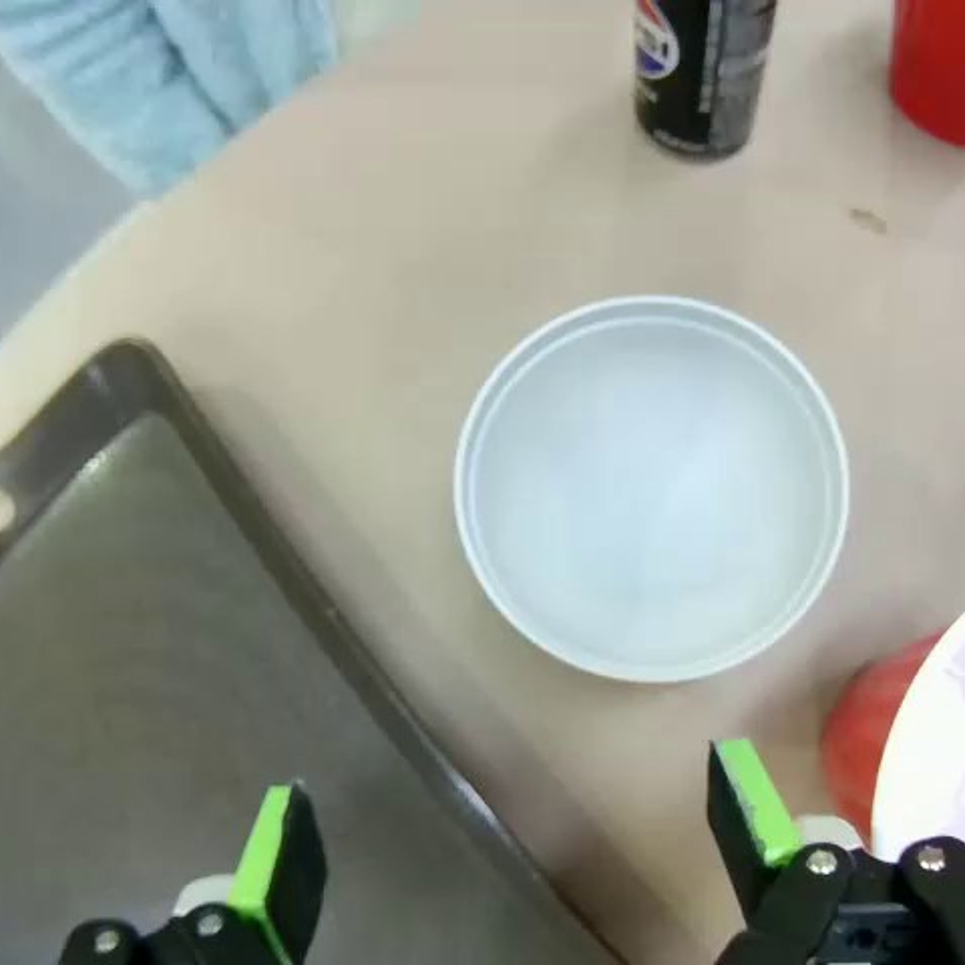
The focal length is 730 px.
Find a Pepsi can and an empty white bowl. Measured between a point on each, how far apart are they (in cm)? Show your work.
Pepsi can: at (704, 73), depth ≈ 22.1 cm
Empty white bowl: at (654, 485), depth ≈ 24.3 cm
Offset in the image plane ≈ 14.8 cm
Depth offset = 24.3 − 22.1 = 2.2 cm
Total distance = √(offset in the image plane² + depth offset²) = √(14.8² + 2.2²) = 15.0 cm
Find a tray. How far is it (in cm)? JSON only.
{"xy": [85, 702], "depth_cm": 25.7}
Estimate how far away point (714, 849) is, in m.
0.214
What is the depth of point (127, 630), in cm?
26.1
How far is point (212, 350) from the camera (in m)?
0.287
